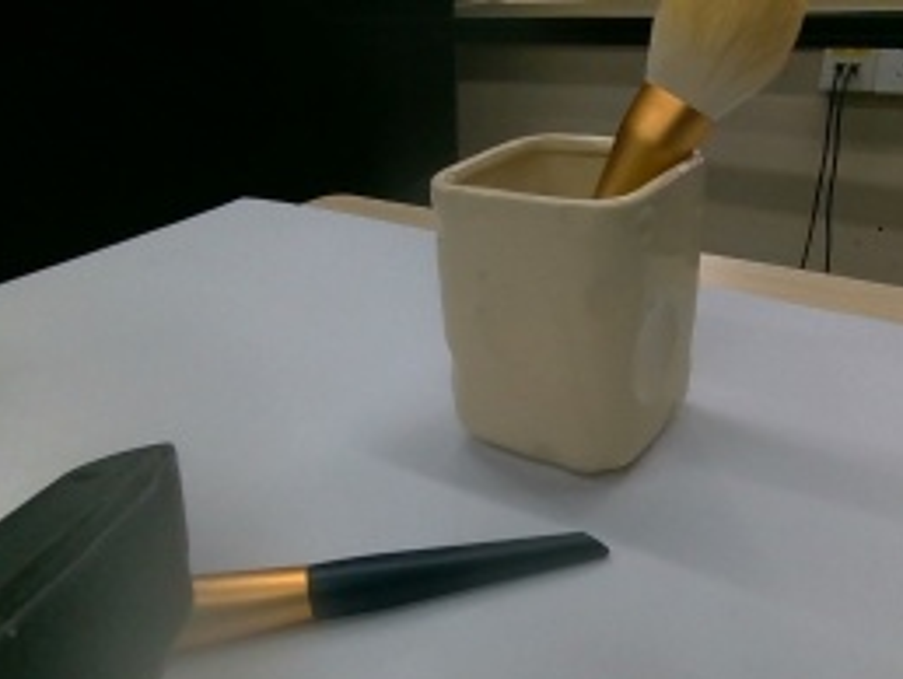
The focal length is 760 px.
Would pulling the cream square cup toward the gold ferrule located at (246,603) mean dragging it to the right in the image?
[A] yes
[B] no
B
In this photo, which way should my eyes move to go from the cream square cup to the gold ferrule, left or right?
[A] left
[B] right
A
